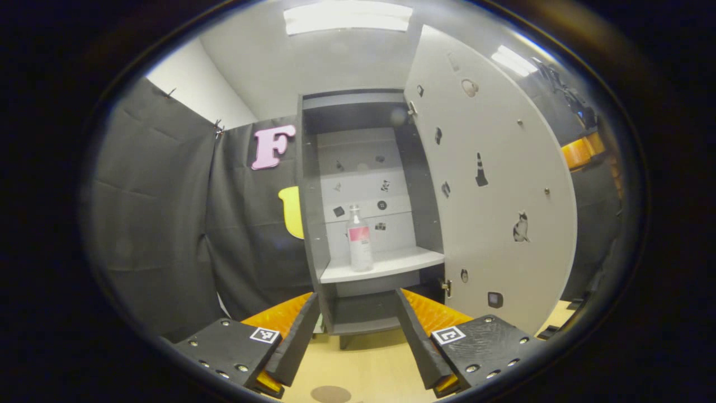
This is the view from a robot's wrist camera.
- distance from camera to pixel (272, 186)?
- 37.3 in.
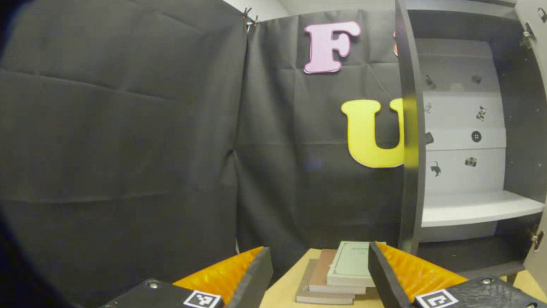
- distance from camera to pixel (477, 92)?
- 20.2 in.
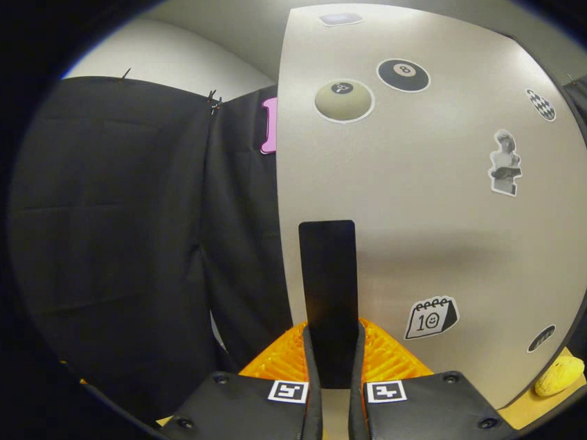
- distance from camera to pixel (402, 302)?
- 5.8 in.
